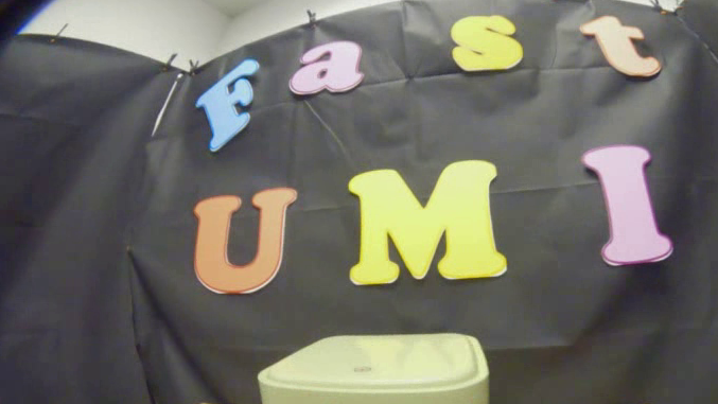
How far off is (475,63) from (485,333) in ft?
2.580

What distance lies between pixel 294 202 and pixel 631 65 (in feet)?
3.254

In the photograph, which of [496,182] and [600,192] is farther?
[496,182]

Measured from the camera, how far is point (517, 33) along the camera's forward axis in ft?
2.643

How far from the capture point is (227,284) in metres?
0.836

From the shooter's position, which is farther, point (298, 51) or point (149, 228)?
point (298, 51)

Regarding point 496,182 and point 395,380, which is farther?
point 496,182

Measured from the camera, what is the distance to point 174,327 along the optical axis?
0.838m

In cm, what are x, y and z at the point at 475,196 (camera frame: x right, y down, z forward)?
(25.8, -2.0, 73.4)

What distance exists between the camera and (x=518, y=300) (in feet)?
2.030

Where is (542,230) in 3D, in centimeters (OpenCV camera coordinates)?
(38.4, 5.5, 64.5)

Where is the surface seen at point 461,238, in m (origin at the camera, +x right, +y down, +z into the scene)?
(0.223, 0.086, 0.715)

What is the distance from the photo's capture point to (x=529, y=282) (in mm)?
622

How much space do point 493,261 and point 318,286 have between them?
0.410m

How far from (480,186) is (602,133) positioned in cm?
33.5

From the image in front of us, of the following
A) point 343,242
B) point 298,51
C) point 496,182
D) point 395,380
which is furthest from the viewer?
point 298,51

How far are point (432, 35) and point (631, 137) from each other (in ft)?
2.137

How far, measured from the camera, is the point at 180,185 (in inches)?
38.93

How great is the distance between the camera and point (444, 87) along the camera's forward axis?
0.849 metres

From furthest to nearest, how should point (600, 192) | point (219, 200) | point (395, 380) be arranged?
point (219, 200)
point (600, 192)
point (395, 380)

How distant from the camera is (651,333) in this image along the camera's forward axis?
45.9cm

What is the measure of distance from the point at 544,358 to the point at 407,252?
401mm

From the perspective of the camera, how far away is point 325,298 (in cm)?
77.0
